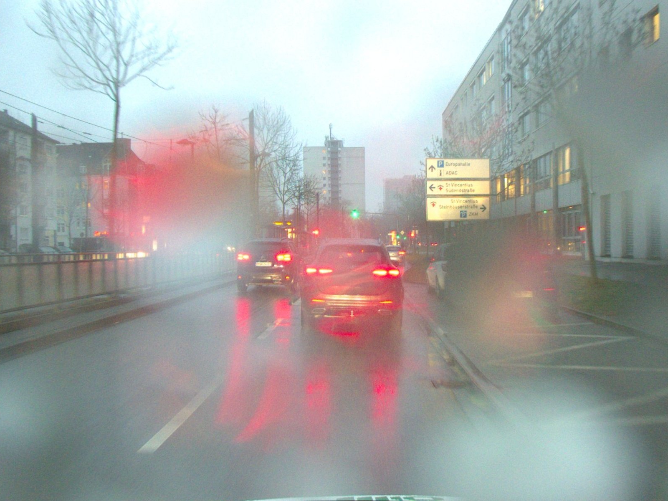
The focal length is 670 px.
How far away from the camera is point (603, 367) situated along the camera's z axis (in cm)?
807

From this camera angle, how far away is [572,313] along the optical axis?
12.3 metres

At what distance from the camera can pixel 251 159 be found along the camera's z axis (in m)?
36.7

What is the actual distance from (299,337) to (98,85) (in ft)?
28.8

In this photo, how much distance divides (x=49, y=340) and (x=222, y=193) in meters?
20.8

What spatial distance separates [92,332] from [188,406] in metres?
5.63

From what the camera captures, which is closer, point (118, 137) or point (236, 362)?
point (236, 362)

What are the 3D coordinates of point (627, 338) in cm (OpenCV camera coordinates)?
(445, 127, 1010)

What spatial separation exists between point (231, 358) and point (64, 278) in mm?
4765

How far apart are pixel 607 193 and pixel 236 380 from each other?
96.8 ft

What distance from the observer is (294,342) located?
11150 mm

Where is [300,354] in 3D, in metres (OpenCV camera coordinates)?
(-0.55, 1.63, 11.18)

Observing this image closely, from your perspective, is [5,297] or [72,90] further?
[72,90]

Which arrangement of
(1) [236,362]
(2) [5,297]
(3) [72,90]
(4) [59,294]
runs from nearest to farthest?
(1) [236,362], (2) [5,297], (4) [59,294], (3) [72,90]

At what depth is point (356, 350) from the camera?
11.2 metres

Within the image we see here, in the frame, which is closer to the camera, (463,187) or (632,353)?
(632,353)

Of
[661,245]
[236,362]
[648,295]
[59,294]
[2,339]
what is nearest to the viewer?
[236,362]

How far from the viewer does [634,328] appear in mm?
10637

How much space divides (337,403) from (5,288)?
5429 millimetres

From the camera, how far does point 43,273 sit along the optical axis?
38.4ft

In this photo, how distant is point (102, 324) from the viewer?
12.6 m

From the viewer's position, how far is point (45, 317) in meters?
11.3

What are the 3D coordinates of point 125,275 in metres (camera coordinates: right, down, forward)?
(-4.87, 0.55, 15.93)
